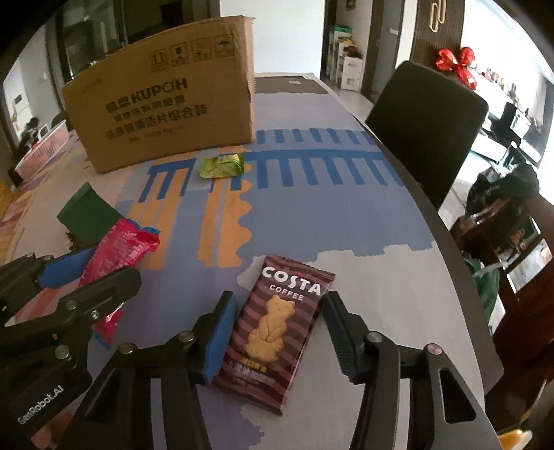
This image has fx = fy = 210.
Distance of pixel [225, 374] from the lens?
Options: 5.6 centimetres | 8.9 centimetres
8.9 centimetres

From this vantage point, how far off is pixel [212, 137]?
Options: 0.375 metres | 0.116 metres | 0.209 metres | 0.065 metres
0.209 metres

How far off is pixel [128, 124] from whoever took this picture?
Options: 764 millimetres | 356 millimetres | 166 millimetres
166 millimetres

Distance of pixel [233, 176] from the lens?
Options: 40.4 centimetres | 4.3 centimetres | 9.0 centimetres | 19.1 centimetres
19.1 centimetres

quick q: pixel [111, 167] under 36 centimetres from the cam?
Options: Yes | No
Yes

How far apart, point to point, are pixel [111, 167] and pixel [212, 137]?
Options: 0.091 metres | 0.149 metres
0.149 metres

